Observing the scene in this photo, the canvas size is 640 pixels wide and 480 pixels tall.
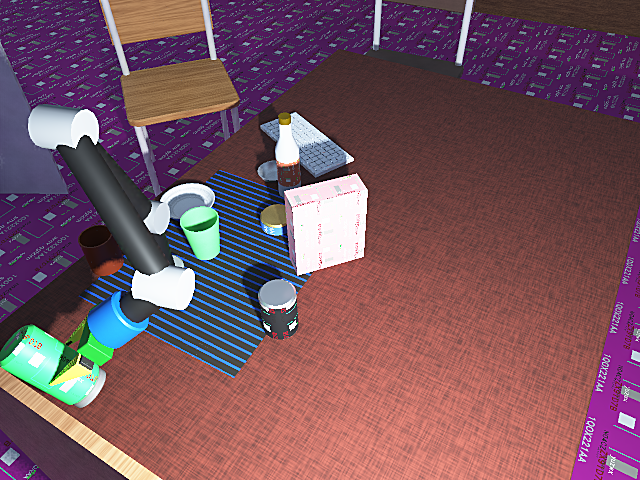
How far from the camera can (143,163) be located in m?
2.566

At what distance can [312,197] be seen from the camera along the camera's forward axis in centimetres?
106.9

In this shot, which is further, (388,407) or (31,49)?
(31,49)

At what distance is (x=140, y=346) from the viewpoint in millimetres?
1065

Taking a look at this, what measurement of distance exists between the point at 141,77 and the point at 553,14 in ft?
9.311

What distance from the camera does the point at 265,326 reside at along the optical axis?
3.457 ft

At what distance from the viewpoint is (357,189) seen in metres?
1.084

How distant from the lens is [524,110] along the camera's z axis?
1.666 meters

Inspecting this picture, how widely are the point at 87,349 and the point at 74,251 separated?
1512mm

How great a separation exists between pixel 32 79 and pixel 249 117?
1.443 metres

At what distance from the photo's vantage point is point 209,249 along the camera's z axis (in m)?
1.204

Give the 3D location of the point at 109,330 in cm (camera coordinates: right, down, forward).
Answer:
(-31.9, 13.7, 79.6)

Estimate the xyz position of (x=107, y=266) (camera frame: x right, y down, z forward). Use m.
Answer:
(-0.480, 0.060, 1.185)

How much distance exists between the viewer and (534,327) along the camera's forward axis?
1081 millimetres

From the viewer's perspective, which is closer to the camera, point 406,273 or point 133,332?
point 133,332

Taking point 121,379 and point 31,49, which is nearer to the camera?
point 121,379

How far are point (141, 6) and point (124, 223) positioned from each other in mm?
1657

